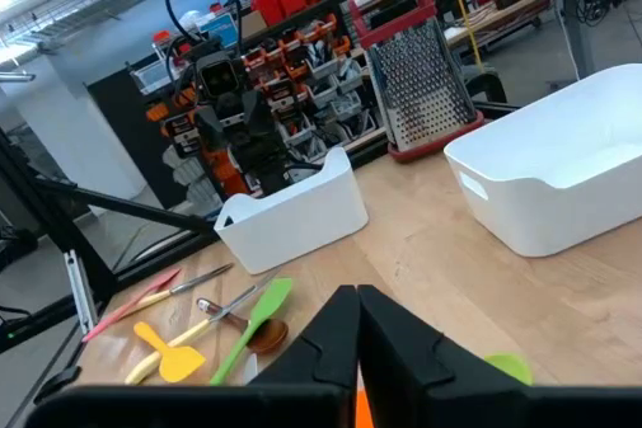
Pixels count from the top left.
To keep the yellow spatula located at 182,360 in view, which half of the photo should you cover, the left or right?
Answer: right
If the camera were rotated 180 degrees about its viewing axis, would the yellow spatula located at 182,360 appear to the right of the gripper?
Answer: yes
